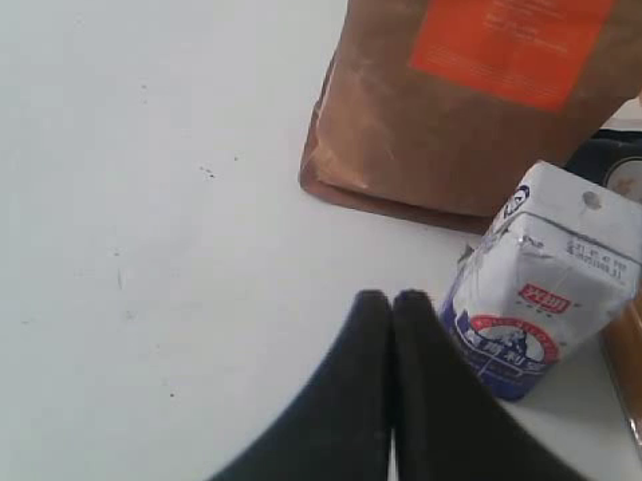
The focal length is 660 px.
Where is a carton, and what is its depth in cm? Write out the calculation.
Position in the image: (546, 280)
Edge pixels: (482, 236), (603, 326)
Apparent size = √((603 − 482)² + (326 − 236)²) = 151 px
Real size ≈ 5.2 cm
Depth = focal length × real size / apparent size = 660 × 5.2 / 151 = 22.7 cm
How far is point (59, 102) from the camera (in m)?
0.326
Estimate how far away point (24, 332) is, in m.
0.252
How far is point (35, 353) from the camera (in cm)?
24.8
